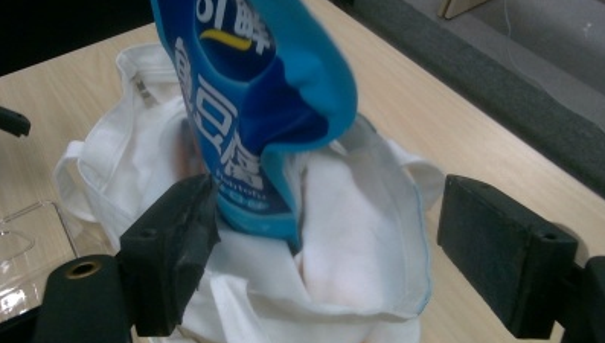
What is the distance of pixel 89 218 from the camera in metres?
0.292

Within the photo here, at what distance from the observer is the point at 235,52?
0.478 ft

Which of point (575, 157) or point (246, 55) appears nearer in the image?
point (246, 55)

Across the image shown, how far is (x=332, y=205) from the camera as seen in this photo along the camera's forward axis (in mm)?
269

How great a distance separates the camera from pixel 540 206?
0.333m

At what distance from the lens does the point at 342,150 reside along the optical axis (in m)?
0.277

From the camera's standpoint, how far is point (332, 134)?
15.4 centimetres

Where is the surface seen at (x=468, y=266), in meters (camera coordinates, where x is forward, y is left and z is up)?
(0.086, -0.043, -0.024)

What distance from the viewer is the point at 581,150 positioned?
1127mm

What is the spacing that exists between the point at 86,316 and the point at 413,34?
160.7cm

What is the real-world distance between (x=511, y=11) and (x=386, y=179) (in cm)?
175.0

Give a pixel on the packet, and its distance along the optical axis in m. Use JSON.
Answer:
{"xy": [256, 86], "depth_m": 0.152}

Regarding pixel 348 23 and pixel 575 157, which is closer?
pixel 348 23

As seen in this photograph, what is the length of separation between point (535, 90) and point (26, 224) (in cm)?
154.7

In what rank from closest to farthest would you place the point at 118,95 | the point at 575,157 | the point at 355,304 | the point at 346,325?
the point at 346,325, the point at 355,304, the point at 118,95, the point at 575,157

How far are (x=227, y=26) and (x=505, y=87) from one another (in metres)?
1.423

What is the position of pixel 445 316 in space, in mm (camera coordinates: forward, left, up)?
(273, -118, -119)

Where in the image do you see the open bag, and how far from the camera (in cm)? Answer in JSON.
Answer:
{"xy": [355, 240], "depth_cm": 26.6}

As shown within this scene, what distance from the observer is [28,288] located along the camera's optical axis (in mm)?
277
